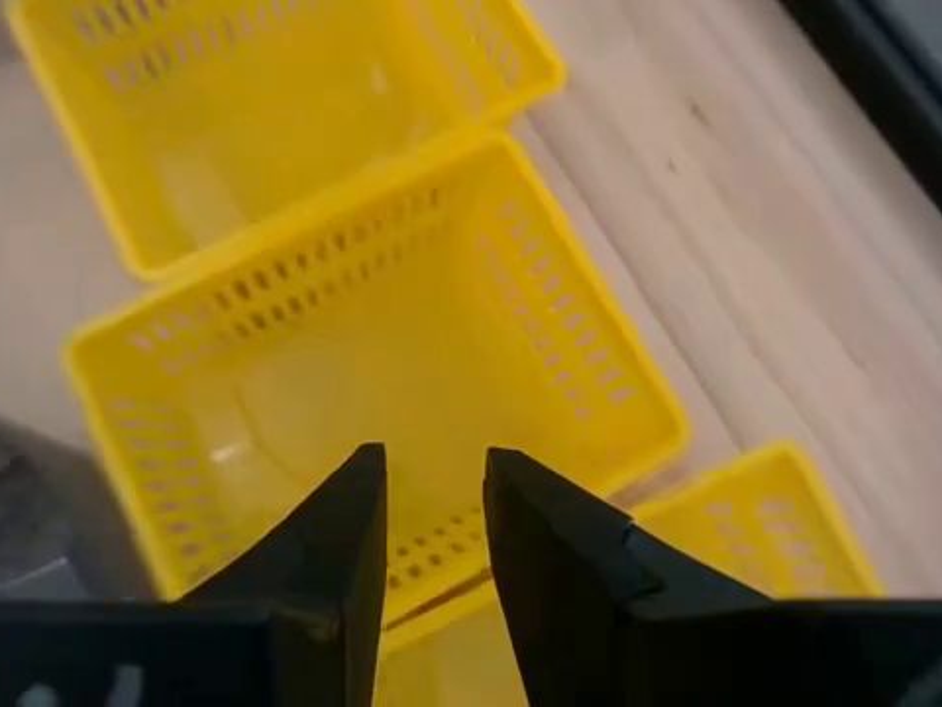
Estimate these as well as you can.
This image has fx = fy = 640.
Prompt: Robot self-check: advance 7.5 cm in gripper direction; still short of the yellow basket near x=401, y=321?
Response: yes

